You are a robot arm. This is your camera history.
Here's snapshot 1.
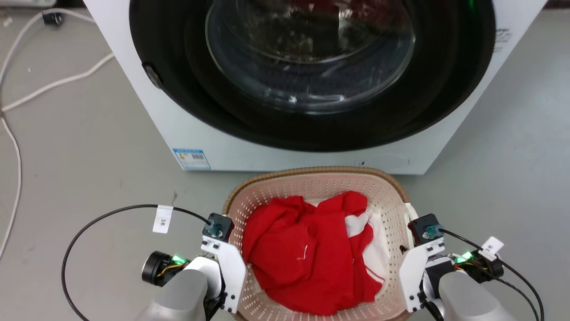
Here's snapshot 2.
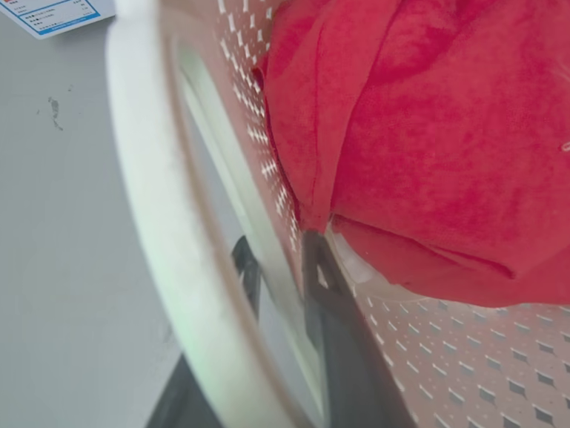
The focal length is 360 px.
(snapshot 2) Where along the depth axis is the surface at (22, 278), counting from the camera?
41.9 cm
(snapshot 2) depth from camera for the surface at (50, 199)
40.2 cm
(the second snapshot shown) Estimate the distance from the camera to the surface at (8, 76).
40.3 cm
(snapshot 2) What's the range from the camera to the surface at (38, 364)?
42.1 cm
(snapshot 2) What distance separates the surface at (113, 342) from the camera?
41.7 cm
